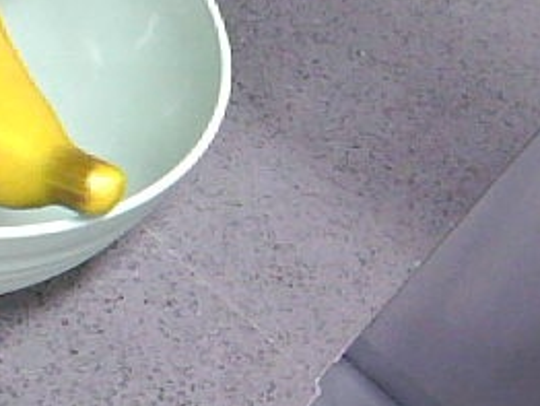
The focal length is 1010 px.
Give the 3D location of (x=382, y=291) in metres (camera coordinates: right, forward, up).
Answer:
(0.051, 0.454, -0.040)

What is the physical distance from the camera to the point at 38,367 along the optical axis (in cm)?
36.5

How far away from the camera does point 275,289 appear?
1.413 ft

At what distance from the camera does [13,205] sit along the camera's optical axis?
32.4 cm

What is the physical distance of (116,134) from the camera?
398 millimetres

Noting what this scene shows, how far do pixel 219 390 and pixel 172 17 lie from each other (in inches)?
5.68

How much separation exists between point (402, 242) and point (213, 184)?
0.096m

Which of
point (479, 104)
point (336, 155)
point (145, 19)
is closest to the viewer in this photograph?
point (145, 19)

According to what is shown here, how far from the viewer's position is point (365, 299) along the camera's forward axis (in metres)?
0.447

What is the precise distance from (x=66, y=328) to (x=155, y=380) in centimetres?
3.8

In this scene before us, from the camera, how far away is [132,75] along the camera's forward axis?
1.316 ft

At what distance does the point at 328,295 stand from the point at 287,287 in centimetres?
1.9

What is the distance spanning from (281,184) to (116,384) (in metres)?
0.139

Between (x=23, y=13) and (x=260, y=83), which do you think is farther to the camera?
(x=260, y=83)

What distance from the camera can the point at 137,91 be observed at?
39.7 cm

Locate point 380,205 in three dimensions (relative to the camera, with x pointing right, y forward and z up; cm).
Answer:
(5.4, 48.9, -0.1)

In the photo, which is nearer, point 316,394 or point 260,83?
point 316,394

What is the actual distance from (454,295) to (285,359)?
771mm

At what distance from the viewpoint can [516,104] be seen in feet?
1.928

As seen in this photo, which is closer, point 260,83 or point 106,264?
point 106,264

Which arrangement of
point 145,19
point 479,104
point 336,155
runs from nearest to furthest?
point 145,19 → point 336,155 → point 479,104

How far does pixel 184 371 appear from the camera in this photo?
388mm

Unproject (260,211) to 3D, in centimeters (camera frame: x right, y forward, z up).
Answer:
(-0.4, 45.5, -0.4)
